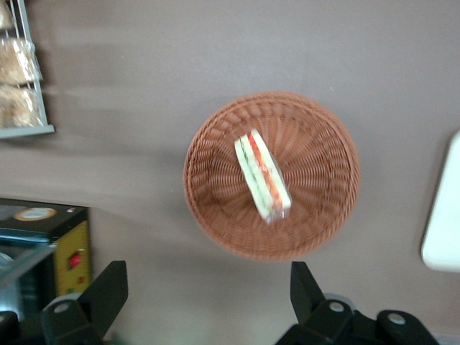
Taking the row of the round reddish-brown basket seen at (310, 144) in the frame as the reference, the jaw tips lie below it.
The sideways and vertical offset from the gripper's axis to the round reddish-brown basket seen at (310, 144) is 153 mm right and 53 mm up.
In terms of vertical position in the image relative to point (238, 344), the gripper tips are further up.
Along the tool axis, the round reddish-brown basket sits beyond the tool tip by 342 mm.
